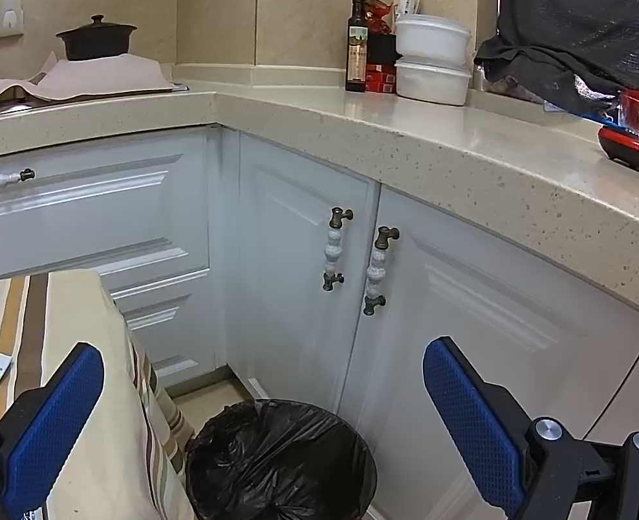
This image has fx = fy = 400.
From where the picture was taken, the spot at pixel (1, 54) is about 74.0 cm away.
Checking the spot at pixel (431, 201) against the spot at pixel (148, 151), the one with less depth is the spot at pixel (431, 201).
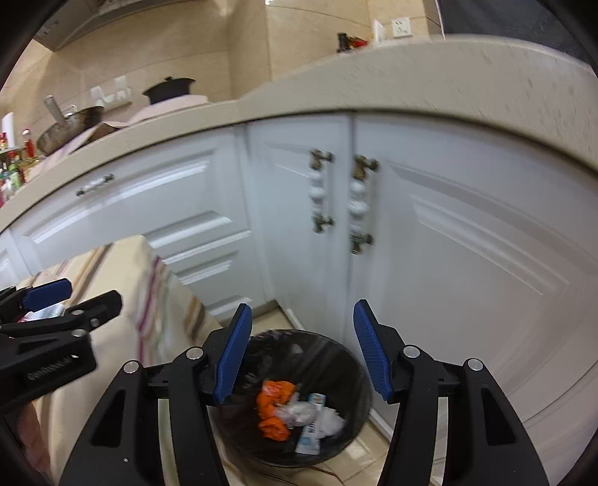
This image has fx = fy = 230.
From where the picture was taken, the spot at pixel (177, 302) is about 40.5 cm away.
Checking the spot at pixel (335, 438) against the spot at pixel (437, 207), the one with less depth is the spot at pixel (437, 207).
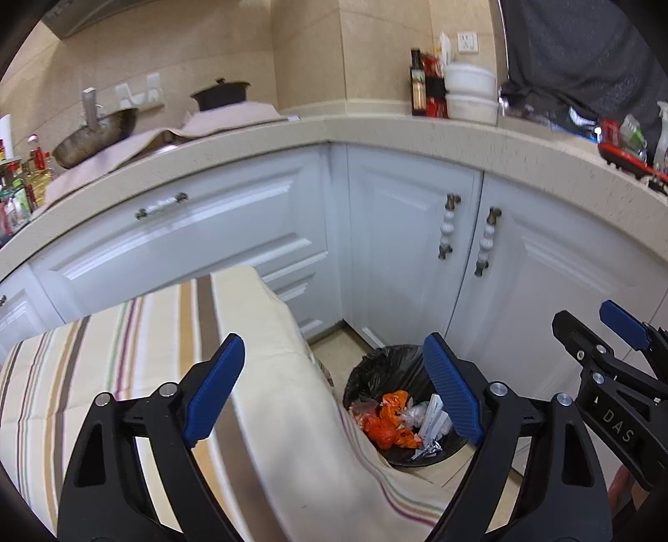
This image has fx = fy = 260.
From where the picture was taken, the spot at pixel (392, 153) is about 45.9 cm away.
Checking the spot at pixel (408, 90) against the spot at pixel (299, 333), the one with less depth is the spot at pixel (299, 333).
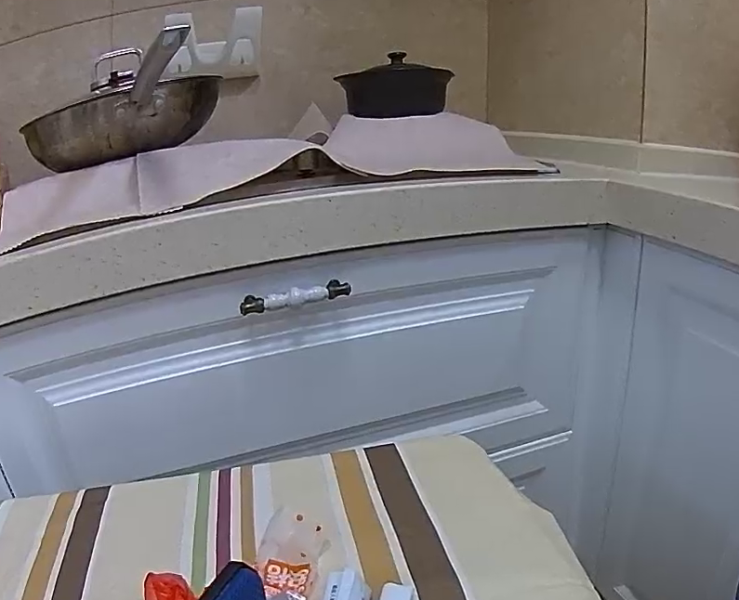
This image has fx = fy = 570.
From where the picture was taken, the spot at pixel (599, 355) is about 78.3 cm away.
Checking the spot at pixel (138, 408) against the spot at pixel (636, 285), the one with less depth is the spot at pixel (138, 408).
